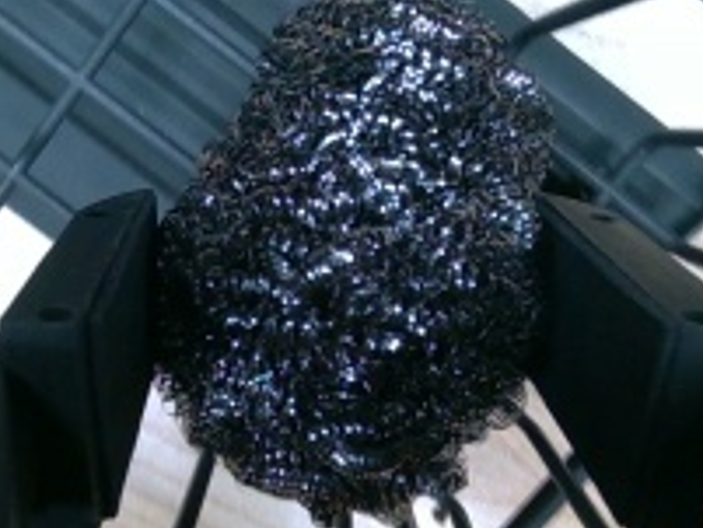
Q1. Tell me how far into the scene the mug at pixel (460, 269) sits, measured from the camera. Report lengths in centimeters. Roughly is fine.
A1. not in view

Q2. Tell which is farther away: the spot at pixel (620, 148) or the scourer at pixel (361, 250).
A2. the spot at pixel (620, 148)

